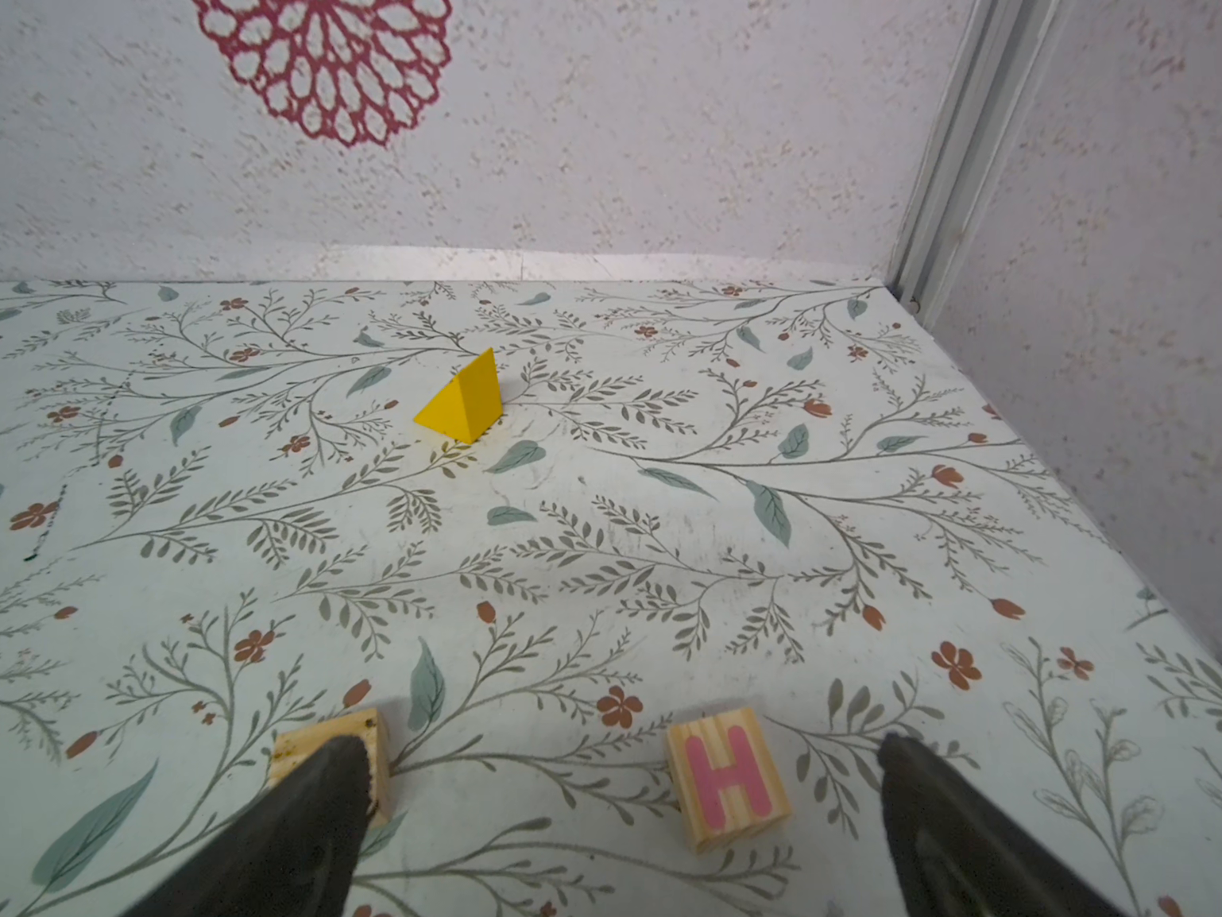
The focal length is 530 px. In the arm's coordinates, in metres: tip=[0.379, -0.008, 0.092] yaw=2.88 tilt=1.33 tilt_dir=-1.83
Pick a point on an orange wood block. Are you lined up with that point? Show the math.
Orange wood block: pixel (729, 789)
Going straight down, the gripper lands at: (621, 901)
Gap right in the image ≈ 0.031 m
Gap up in the image ≈ 0.022 m
Image right, in the arm's axes = (cos(yaw), sin(yaw)) = (cos(2.88), sin(2.88)) = (-0.966, 0.259)
Image up, in the arm's axes = (-sin(yaw), cos(yaw)) = (-0.259, -0.966)
Move = gap right × image right + gap up × image up = 0.031 × (-0.966, 0.259) + 0.022 × (-0.259, -0.966) = (-0.036, -0.013) m
New position = tip + move = (0.379, -0.008) + (-0.036, -0.013) = (0.343, -0.021) m
Distance to move = √((-0.036)² + (-0.013)²) = 0.038 m
Lined up (within 0.02 m)? 0.038 ≥ 0.02, so no
